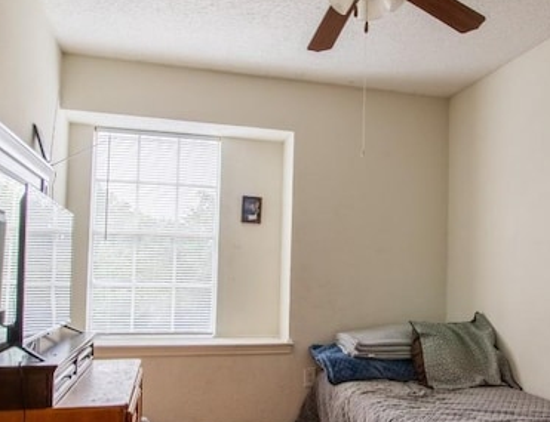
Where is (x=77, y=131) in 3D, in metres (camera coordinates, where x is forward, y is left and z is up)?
(3.46, 1.45, 0.57)

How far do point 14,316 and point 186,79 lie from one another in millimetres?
2029

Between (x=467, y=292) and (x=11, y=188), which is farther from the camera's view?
(x=467, y=292)

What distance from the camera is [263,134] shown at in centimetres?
355

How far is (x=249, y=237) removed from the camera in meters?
3.56

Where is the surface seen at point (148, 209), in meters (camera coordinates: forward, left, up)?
(3.50, 0.96, 0.00)

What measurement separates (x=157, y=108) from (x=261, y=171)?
0.90 metres

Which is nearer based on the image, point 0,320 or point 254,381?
point 0,320

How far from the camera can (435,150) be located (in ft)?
12.2

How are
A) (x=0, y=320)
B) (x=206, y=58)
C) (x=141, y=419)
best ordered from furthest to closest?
(x=206, y=58) → (x=141, y=419) → (x=0, y=320)

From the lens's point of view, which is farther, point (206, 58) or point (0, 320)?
point (206, 58)

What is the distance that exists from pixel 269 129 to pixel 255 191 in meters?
0.50

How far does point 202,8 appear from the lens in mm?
2605

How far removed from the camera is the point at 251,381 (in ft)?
10.3

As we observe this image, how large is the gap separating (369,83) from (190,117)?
1.37 meters

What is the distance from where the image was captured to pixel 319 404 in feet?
9.97

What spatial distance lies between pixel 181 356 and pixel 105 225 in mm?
1130

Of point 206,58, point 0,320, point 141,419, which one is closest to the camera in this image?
point 0,320

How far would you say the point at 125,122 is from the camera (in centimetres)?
339

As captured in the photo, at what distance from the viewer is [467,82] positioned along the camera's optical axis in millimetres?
3477

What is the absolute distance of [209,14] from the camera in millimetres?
2663

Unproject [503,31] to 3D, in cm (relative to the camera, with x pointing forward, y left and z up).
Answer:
(275, -133, 103)

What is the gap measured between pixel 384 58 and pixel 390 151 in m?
0.77
